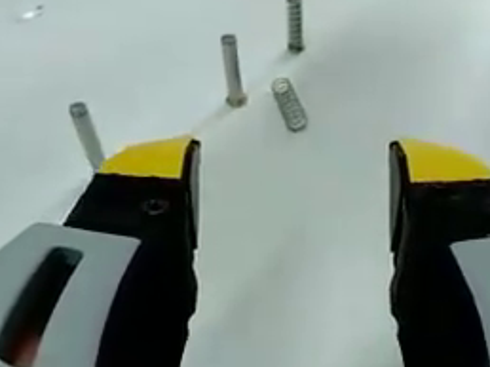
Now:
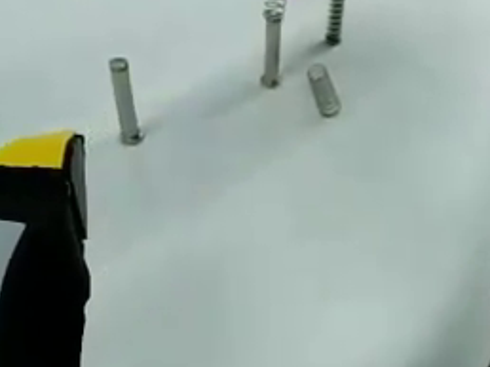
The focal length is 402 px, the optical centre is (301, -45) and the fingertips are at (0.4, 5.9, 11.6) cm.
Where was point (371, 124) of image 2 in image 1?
[340, 133]
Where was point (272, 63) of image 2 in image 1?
[235, 83]
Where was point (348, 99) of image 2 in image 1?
[314, 110]
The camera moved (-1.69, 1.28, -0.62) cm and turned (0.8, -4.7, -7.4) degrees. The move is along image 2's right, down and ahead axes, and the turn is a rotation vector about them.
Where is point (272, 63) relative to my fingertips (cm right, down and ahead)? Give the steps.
In image 1: (235, 83)
Lens distortion: too large to triangulate
Depth: about 30.2 cm
Right of the camera: about -2.3 cm
Down from the camera: about 8.3 cm
From the fingertips = (right, down, depth) - fingertips = (-2.3, 8.3, 30.2) - (0.4, 5.9, 11.6) = (-2.7, 2.4, 18.6) cm
Is that point where the fingertips would close? no
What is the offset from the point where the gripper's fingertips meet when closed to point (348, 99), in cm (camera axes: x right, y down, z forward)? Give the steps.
In image 1: (314, 110)
Lens distortion: too large to triangulate
Depth: about 29.4 cm
Right of the camera: about 3.5 cm
Down from the camera: about 11.0 cm
From the fingertips = (right, down, depth) - fingertips = (3.5, 11.0, 29.4) - (0.4, 5.9, 11.6) = (3.1, 5.1, 17.8) cm
Is that point where the fingertips would close? no
